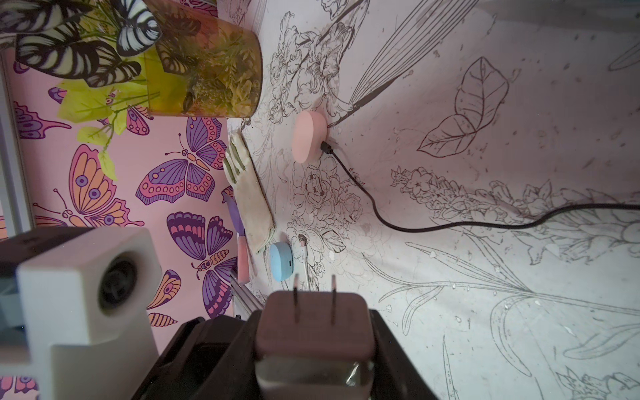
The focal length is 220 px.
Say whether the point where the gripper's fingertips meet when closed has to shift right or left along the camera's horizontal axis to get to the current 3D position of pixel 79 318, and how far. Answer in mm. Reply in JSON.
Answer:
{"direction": "left", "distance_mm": 77}

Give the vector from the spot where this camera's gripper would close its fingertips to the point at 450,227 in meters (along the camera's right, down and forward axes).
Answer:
(0.102, -0.029, 0.073)

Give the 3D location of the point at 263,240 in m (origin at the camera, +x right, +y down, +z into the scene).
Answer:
(-0.099, 0.081, 0.441)

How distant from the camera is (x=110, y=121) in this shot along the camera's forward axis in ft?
1.04

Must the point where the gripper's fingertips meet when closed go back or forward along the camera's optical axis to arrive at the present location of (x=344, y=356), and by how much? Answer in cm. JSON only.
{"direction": "back", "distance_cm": 2.5}

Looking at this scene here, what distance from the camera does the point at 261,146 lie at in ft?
1.38

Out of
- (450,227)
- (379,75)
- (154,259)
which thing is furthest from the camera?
(379,75)

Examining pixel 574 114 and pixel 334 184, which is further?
pixel 334 184

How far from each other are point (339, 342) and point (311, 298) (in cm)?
2.0

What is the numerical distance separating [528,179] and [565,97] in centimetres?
4.2

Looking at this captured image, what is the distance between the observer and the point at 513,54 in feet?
0.43

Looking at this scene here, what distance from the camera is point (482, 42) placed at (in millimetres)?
141

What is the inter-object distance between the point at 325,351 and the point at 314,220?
237mm

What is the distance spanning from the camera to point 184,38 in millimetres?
324

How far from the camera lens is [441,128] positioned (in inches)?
6.54

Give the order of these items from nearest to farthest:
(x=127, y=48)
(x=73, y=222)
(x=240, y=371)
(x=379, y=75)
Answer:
(x=240, y=371), (x=379, y=75), (x=127, y=48), (x=73, y=222)

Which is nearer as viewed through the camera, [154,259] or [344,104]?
[154,259]

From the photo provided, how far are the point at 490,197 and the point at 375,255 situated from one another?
0.11 meters

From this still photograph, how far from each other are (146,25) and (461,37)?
28.3cm

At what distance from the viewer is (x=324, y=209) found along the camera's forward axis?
0.29 metres

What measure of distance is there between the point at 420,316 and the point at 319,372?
159 mm

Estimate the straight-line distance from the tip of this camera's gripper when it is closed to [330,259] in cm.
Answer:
19.5

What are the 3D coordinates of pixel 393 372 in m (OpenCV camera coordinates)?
(0.023, 0.047, 0.064)

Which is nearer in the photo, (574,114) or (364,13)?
(574,114)

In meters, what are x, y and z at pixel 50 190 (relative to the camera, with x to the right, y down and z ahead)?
(-0.542, -0.010, 0.461)

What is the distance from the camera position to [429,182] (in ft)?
0.58

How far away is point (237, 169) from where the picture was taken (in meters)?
0.51
